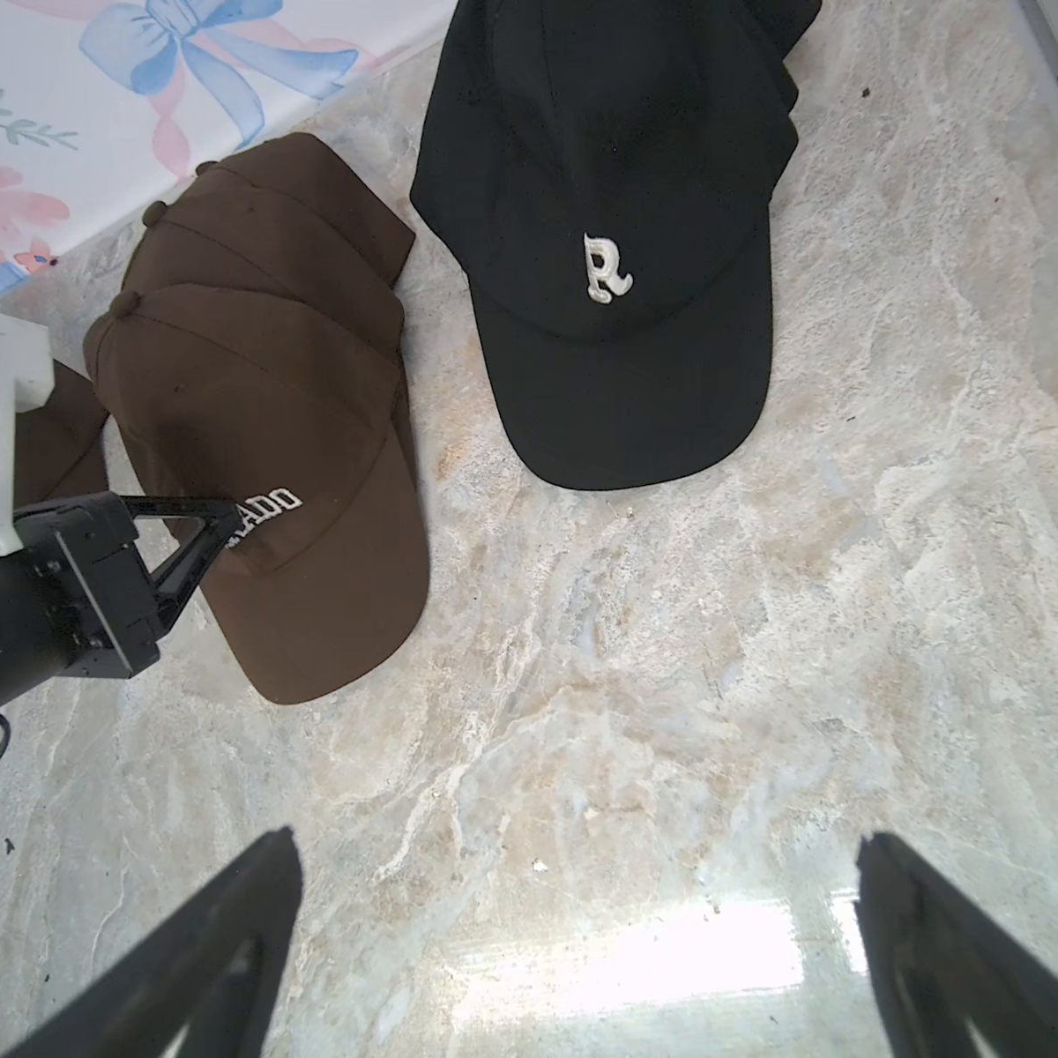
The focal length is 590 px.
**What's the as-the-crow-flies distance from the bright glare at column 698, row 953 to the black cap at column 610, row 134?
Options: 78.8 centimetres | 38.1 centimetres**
38.1 centimetres

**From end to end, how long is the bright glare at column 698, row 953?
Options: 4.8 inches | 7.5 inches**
7.5 inches

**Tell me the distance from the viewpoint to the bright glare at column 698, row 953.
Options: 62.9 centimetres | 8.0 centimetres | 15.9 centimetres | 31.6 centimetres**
31.6 centimetres

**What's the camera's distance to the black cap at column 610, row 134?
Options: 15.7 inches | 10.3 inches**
10.3 inches

